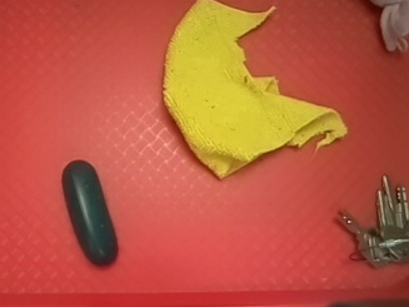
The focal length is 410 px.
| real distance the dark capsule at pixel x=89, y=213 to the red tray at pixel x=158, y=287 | 6.9 centimetres. |
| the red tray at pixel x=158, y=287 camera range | 27.0 centimetres. |
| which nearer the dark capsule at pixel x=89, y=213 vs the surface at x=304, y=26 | The dark capsule at pixel x=89, y=213. |
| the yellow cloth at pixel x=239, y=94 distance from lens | 28.2 centimetres. |
